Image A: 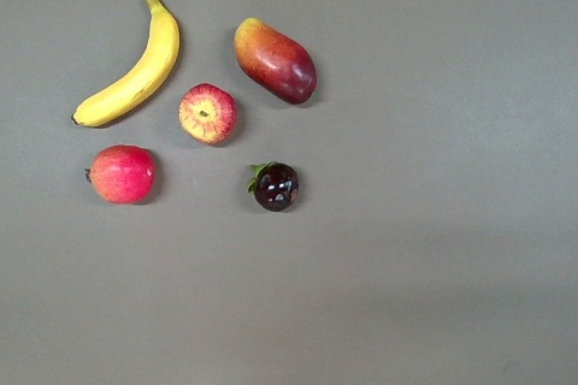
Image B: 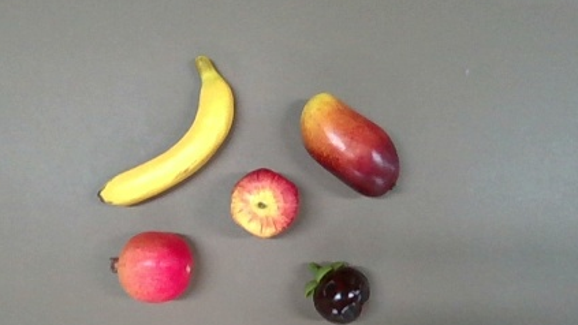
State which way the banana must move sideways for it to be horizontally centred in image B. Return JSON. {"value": "right"}
